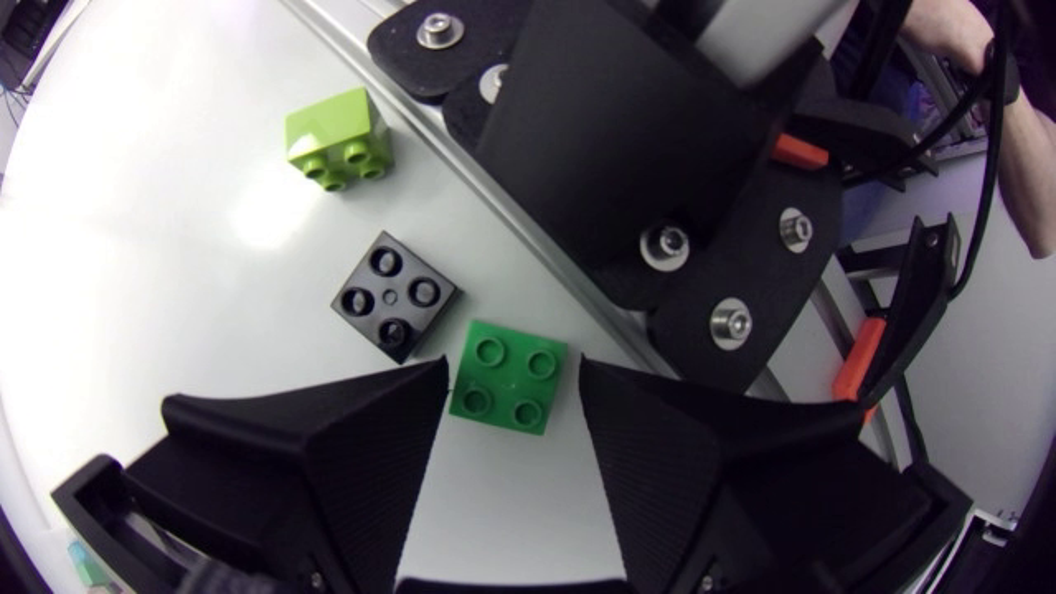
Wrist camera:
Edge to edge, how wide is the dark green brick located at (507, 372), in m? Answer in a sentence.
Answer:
The true width of the dark green brick located at (507, 372) is 0.031 m.
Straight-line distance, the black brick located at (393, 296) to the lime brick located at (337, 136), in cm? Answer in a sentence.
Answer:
The lime brick located at (337, 136) lies at a distance from the black brick located at (393, 296) of about 5.6 cm.
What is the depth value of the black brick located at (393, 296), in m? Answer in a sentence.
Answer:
The z-distance from the camera to the black brick located at (393, 296) is 0.115 m.
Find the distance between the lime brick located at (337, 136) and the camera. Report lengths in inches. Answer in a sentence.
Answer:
Looking through the camera, the lime brick located at (337, 136) is about 4.2 in away.
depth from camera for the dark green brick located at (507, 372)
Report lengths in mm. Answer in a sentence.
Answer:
In this image, the depth of the dark green brick located at (507, 372) is roughly 113 mm.
